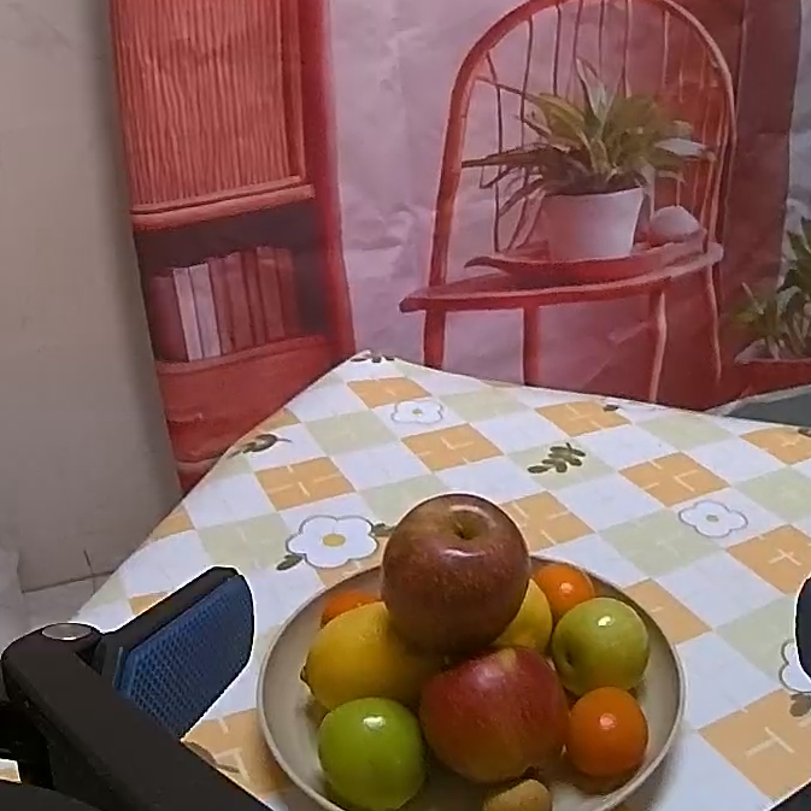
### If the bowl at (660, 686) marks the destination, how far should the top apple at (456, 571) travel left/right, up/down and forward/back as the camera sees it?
3.6 in to the right, 2.7 in down and 2.0 in forward

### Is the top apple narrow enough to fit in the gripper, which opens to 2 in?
no

